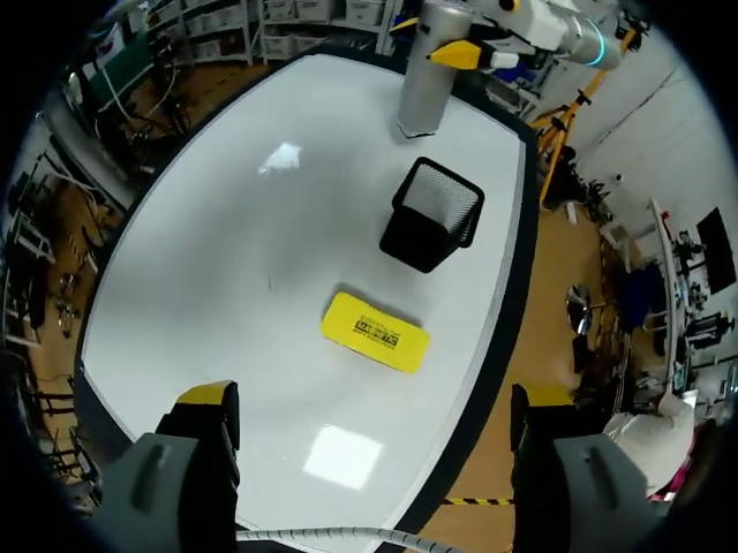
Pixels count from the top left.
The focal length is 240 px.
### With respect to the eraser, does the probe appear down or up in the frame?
up

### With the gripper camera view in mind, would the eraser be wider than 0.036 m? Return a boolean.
true

